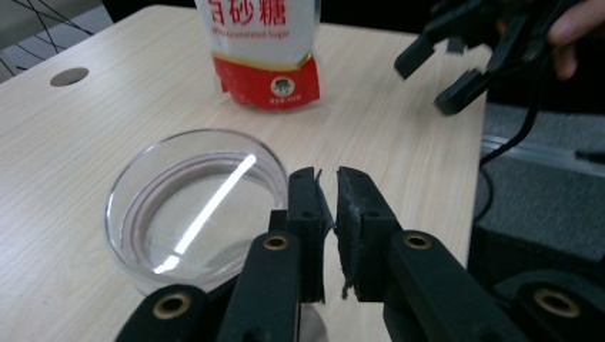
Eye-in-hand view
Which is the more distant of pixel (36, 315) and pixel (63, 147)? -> Pixel (63, 147)
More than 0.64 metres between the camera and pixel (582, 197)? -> Yes
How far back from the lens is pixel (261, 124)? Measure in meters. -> 0.325 metres
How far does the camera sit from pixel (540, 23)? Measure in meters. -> 0.233 metres
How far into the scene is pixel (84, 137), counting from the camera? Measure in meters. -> 0.330 metres
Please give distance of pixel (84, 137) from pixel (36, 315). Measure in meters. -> 0.190 metres
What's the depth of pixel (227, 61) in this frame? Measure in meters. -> 0.293 metres
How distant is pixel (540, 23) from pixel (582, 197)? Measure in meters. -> 0.977 metres
